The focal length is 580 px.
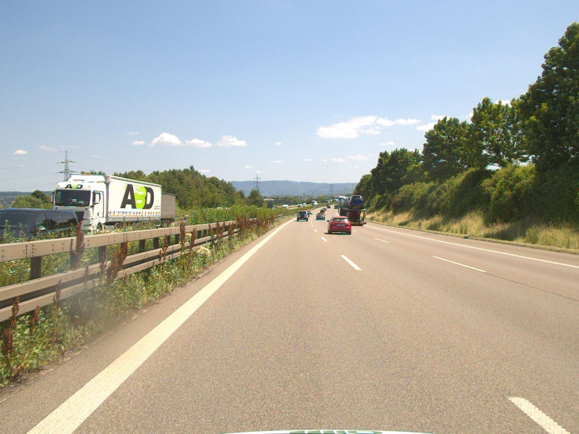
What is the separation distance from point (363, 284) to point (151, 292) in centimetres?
493

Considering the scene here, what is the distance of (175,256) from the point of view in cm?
1425

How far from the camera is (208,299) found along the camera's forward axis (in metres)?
10.7

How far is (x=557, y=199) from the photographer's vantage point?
41.3 meters

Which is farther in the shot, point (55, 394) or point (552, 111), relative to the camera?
point (552, 111)

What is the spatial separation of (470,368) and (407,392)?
120cm

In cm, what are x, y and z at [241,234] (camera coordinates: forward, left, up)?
(2854, 233, -84)

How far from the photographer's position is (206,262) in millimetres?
16996

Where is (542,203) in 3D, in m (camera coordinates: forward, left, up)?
(44.01, -19.28, 0.97)

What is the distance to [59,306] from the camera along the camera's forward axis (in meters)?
6.71

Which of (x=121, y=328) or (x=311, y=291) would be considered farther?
(x=311, y=291)

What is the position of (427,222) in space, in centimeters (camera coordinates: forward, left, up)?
(6716, -1598, -65)

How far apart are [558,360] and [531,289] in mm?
6699

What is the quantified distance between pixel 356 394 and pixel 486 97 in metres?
64.2

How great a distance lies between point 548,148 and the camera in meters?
42.1

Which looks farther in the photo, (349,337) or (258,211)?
(258,211)

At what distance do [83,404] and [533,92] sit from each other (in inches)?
1813

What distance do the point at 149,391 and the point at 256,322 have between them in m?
3.46

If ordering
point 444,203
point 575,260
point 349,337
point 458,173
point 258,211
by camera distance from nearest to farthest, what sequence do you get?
point 349,337
point 575,260
point 258,211
point 444,203
point 458,173

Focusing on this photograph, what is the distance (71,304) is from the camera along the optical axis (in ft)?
27.7

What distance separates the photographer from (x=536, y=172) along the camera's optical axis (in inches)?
1860

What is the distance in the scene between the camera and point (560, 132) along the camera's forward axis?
4305 centimetres

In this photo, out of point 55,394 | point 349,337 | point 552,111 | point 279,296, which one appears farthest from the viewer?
point 552,111
